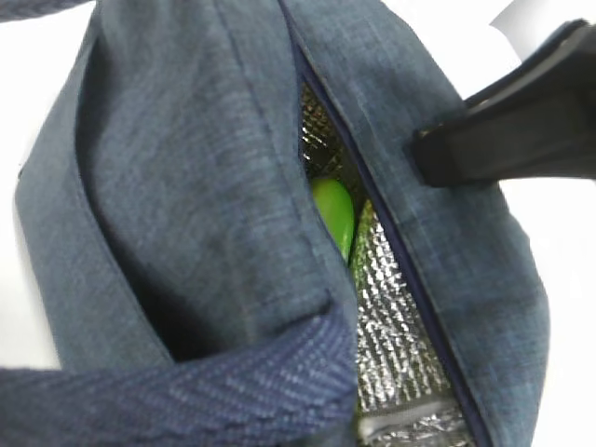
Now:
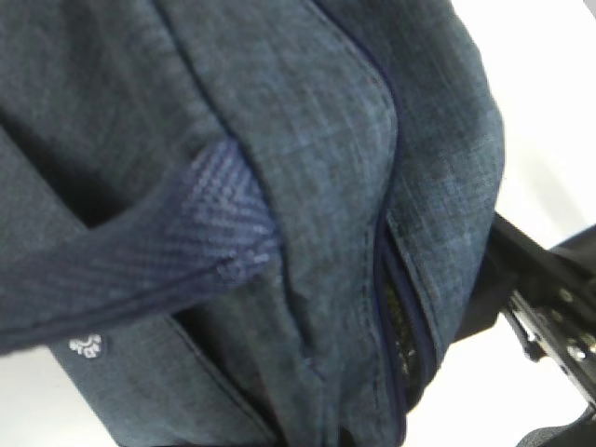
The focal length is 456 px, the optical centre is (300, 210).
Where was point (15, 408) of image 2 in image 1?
out of view
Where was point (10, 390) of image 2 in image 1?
out of view
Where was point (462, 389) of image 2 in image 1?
out of view
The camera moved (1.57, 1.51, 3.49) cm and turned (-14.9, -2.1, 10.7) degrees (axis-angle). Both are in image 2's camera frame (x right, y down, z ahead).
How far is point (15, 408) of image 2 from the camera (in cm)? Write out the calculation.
Same point in image 1: out of view, so can't triangulate
Depth ≈ 20.7 cm
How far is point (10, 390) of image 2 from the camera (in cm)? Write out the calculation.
Same point in image 1: out of view, so can't triangulate
Depth ≈ 20.7 cm
